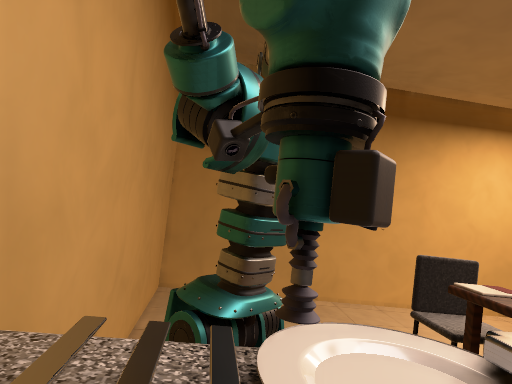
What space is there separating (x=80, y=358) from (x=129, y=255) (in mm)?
2050

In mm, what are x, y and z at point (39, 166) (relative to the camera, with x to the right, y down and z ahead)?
(-596, -70, 949)

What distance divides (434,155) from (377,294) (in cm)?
189.6

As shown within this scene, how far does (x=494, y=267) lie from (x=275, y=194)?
5.35m

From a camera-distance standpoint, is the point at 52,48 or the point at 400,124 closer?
the point at 52,48

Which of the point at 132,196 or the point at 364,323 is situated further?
the point at 364,323

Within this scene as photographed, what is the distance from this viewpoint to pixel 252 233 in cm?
66.4

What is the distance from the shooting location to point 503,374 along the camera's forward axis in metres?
0.33

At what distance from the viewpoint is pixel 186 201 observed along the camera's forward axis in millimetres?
3979

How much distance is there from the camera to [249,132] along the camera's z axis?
24.1 centimetres

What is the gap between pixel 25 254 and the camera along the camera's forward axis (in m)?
0.93

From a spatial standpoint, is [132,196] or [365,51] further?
[132,196]

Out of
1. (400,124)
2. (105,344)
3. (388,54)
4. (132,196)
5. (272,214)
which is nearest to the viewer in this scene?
(105,344)

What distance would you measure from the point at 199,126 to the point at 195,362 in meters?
0.34

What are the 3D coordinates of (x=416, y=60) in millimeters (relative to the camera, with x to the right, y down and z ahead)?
(1622, -1329, 3481)

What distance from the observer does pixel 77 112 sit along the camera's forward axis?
115.2cm

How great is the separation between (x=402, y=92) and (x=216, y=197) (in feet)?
8.78

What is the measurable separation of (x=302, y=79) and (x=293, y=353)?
10.06 inches

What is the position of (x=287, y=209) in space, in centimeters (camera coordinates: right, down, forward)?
(1.5, 0.9, 16.9)

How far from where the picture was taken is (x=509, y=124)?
4.52 m

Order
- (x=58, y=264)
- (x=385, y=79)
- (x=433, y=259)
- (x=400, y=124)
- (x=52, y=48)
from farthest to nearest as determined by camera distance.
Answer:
1. (x=400, y=124)
2. (x=385, y=79)
3. (x=433, y=259)
4. (x=58, y=264)
5. (x=52, y=48)

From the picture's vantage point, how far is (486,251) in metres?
4.44

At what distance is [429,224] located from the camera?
14.278ft
